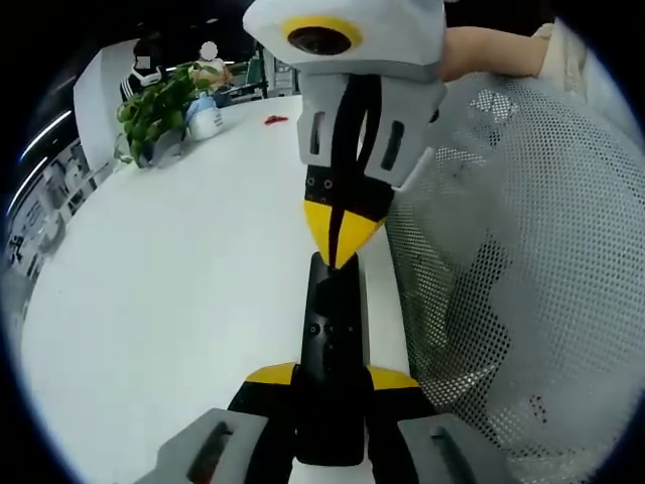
Between the spot at [240, 205] and the spot at [386, 141], what's the distance, in meters? Reply in plain English.
Answer:
Around 0.201 m, point to point.
Which sits further from the lens, the spot at [360, 251] or the spot at [232, 108]? Reply in plain English.
Answer:
Farther: the spot at [232, 108]
Find the depth of the spot at [202, 376]. Answer in meters. Reply in plain English.
Answer:
Its depth is about 0.114 m.
Compare the depth of the spot at [272, 104] and the spot at [240, 205]. Which is farther? Reply in plain English.
Answer:
The farther one is the spot at [272, 104].
From the spot at [430, 129], how far is the spot at [202, 376], in meters? Reply in plain English.
Answer:
I'd say 0.208 m.
What's the range from the camera to the spot at [430, 129], in meters? Reply in plain English.
Answer:
Estimated at 0.084 m.
